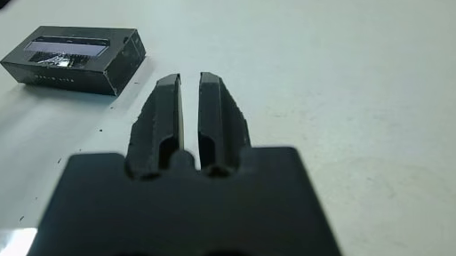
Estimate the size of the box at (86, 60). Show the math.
Real size ≈ 12.5 cm
Opposite edges: (3, 58), (140, 62)
Size in the image = √((140 − 3)² + (62 − 58)²) = 137 px
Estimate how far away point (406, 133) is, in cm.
13.0
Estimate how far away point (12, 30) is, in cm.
34.6
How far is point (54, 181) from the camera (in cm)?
15.9
